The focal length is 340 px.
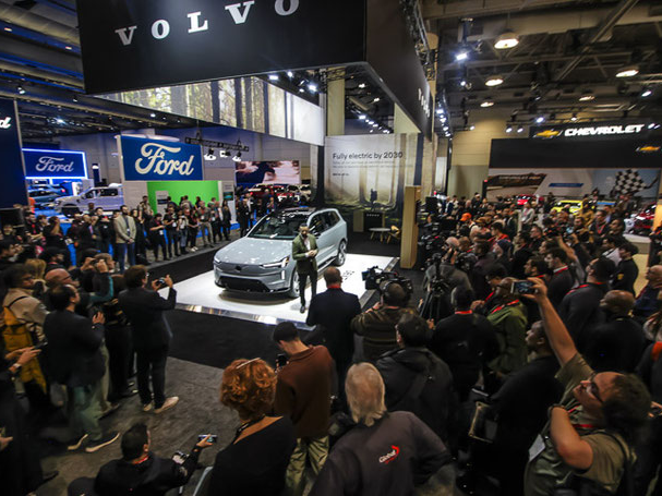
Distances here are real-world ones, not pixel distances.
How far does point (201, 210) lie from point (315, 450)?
408 inches

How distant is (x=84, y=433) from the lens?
3.07 m

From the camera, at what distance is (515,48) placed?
436 inches

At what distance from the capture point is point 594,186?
17474 mm

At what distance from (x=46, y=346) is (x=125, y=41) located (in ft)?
8.28

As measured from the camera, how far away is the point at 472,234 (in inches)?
213

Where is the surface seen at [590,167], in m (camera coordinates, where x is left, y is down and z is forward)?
(-12.01, -3.74, 15.55)

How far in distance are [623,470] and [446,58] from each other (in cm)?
1269

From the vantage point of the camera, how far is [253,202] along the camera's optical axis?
51.5 feet

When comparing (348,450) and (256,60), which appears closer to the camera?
(348,450)

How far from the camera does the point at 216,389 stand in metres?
3.71

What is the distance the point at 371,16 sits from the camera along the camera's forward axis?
77.8 inches

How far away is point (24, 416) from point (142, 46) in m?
2.67

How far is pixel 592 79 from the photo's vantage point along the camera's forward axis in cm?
1368

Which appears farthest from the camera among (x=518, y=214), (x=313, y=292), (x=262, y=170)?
(x=262, y=170)

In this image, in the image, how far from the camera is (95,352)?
9.29ft

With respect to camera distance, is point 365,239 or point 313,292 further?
point 365,239

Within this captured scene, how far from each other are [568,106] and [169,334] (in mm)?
20774

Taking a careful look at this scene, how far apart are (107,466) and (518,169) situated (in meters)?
19.7

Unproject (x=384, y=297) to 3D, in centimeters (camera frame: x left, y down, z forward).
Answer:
(-43, 39, 272)

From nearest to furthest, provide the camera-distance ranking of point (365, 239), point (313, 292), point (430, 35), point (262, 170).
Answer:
point (313, 292) < point (430, 35) < point (365, 239) < point (262, 170)

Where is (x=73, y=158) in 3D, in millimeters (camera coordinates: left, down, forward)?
(17060, -5936, 22479)

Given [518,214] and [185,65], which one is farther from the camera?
[518,214]
